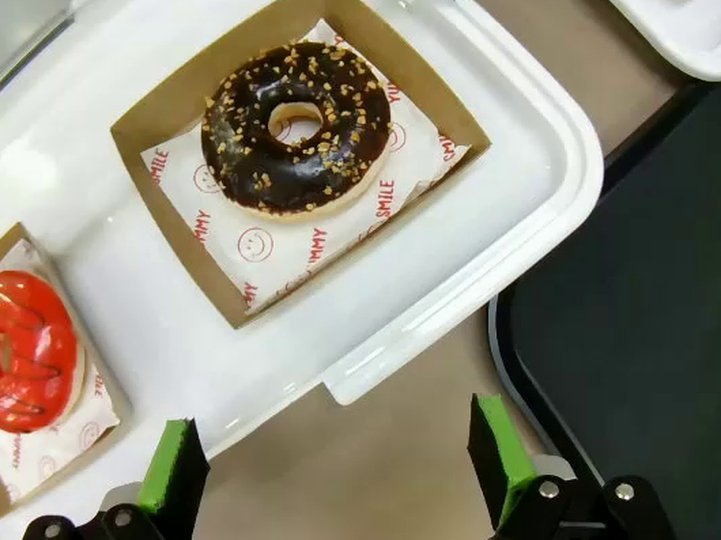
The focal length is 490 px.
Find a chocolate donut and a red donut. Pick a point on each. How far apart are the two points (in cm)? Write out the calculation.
Chocolate donut: at (323, 82), depth ≈ 22.4 cm
Red donut: at (14, 333), depth ≈ 23.5 cm
Difference in the image plane ≈ 20.8 cm
Depth difference = 23.5 − 22.4 = 1.1 cm
Straight-line distance = √(difference in the image plane² + depth difference²) = √(20.8² + 1.1²) = 20.8 cm
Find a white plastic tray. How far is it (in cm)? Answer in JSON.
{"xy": [33, 161], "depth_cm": 28.4}
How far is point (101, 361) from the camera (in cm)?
24.3
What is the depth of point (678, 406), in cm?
20.6
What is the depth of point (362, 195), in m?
0.24
